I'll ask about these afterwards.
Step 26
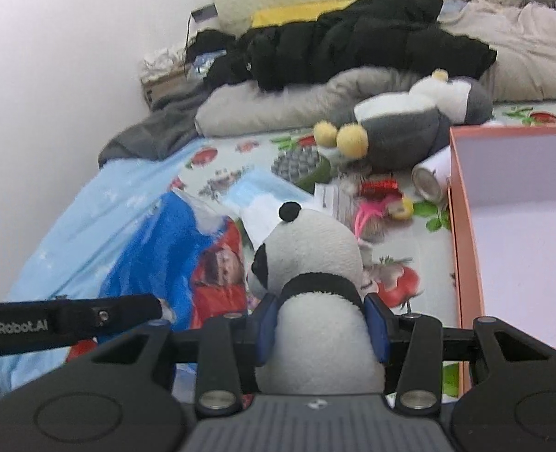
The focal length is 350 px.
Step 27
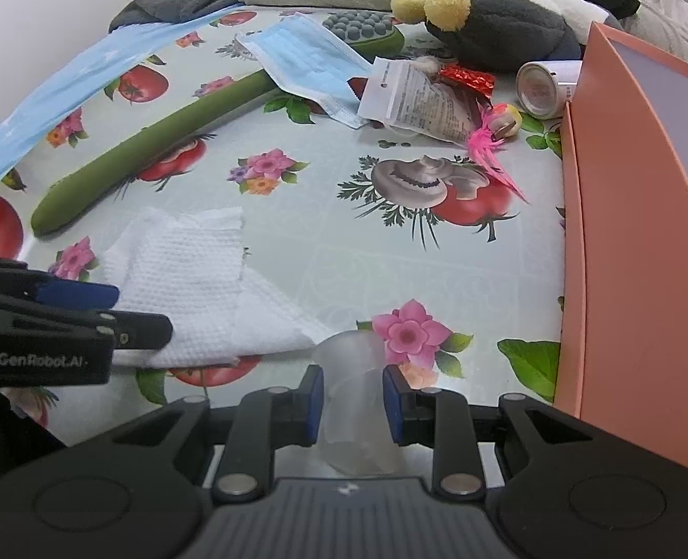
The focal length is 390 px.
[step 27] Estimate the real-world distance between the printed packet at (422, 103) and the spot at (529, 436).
around 11 in

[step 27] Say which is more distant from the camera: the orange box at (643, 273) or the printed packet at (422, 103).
the printed packet

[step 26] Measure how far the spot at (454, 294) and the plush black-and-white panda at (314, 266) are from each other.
around 10 in

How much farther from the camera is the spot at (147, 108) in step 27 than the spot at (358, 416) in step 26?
12 in

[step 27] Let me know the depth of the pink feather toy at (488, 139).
around 12 in

